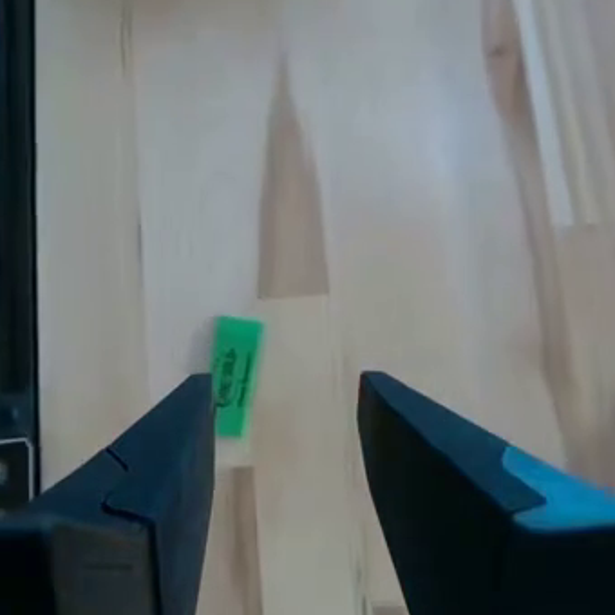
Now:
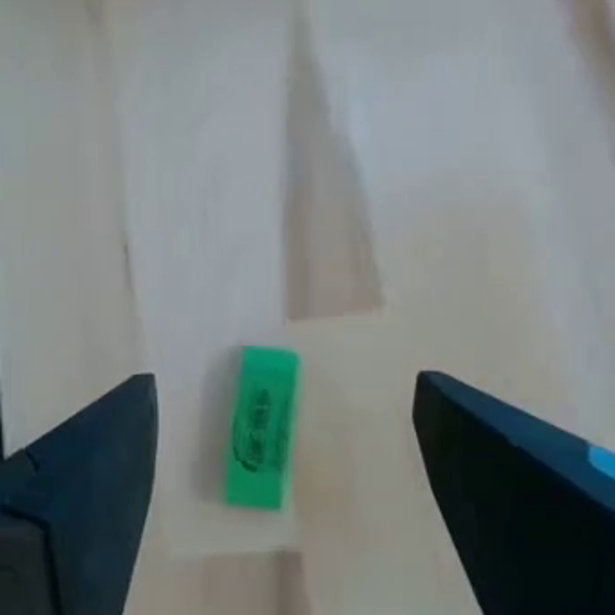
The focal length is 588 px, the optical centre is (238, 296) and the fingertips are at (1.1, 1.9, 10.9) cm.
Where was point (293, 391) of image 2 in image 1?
[256, 350]
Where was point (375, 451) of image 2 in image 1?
[313, 399]
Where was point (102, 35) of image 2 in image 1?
[130, 53]
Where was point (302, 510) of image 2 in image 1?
[257, 439]
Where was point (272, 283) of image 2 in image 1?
[247, 269]
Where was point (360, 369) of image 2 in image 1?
[308, 338]
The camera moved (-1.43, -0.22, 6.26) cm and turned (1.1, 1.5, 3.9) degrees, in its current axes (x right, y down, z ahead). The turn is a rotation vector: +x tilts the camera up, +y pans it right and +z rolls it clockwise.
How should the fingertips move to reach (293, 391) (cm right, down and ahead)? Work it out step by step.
In image 1: (256, 350)
Lens distortion: small
Corrected for the turn = (256, 350) rotated by (-1.1, -1.5, -3.9) degrees = (245, 361)
Parallax in x = 245 - 293 = -48 px
Pixels from centre = 245 - 238 = 7 px
Depth = (focal length * move right - pixels from centre * move ahead) / parallax = (588 * (-1.43) - 7 * 6.26) / (-48) = (-840.84 - 43.82) / (-48) = -884.66 / (-48) = 18.4 cm
Right of the camera = (x - centre x) * depth / focal length = (293 - 238) * 18.4 / 588 = 1.7 cm
Down from the camera = (y - centre y) * depth / focal length = (391 - 296) * 18.4 / 588 = 3.0 cm
Offset = (right, down, depth) - fingertips = (1.7, 3.0, 18.4) - (1.1, 1.9, 10.9) = (0.6, 1.1, 7.5) cm
Is that point where the fingertips would close? no
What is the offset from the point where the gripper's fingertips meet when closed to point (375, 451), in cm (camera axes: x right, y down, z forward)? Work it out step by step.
In image 1: (313, 399)
Lens distortion: small
Corrected for the turn = (313, 399) rotated by (-1.1, -1.5, -3.9) degrees = (305, 405)
Parallax in x = 305 - 375 = -70 px
Pixels from centre = 305 - 238 = 67 px
Depth = (focal length * move right - pixels from centre * move ahead) / parallax = (588 * (-1.43) - 67 * 6.26) / (-70) = (-840.84 - 419.42) / (-70) = -1260.26 / (-70) = 18.0 cm
Right of the camera = (x - centre x) * depth / focal length = (375 - 238) * 18.0 / 588 = 4.2 cm
Down from the camera = (y - centre y) * depth / focal length = (451 - 296) * 18.0 / 588 = 4.7 cm
Offset = (right, down, depth) - fingertips = (4.2, 4.7, 18.0) - (1.1, 1.9, 10.9) = (3.1, 2.8, 7.1) cm
Is that point where the fingertips would close? no
